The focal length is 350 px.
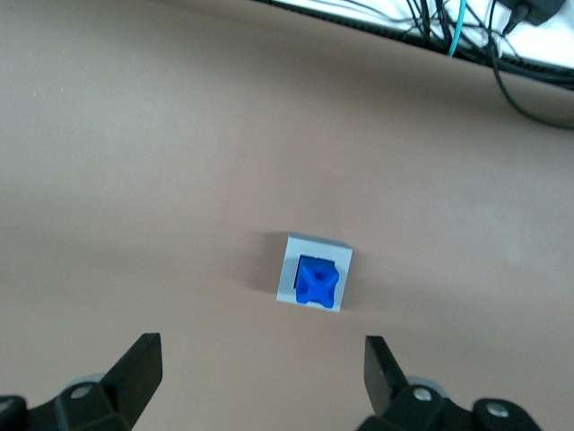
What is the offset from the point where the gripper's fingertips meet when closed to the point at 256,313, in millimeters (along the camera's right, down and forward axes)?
(-47, 106, 408)

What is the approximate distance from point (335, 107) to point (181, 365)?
48.8 cm

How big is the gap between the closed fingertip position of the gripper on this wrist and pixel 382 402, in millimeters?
58

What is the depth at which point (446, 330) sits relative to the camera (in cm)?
56.7

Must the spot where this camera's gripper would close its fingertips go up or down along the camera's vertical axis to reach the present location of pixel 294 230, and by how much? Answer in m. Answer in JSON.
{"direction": "up", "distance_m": 0.030}

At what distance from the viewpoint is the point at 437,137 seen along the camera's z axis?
0.553 meters

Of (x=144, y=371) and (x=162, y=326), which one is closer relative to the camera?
(x=144, y=371)

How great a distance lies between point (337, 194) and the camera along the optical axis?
555mm

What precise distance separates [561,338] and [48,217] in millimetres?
865

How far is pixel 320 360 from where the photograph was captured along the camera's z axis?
0.568m

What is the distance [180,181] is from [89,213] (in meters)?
0.157

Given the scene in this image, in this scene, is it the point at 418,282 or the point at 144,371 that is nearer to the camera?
the point at 144,371

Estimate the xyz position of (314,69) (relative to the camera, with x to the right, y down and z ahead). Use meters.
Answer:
(0.037, -0.232, 0.545)

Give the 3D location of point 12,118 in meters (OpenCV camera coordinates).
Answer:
(-0.443, -0.155, 0.543)

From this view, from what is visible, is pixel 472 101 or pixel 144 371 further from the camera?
pixel 472 101

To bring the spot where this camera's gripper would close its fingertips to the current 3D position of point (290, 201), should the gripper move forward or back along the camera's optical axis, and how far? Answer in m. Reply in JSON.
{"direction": "forward", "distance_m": 0.400}

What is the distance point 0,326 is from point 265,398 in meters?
0.448

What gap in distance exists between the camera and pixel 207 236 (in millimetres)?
556

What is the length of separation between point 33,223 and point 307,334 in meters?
0.478

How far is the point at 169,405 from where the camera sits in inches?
22.41

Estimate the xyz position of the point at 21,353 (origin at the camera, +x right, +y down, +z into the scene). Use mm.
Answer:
(-441, 225, 561)

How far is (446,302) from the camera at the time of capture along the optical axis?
565 millimetres

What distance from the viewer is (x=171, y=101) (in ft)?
1.789

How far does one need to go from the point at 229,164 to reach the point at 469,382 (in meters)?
0.535

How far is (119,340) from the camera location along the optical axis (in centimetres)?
56.3
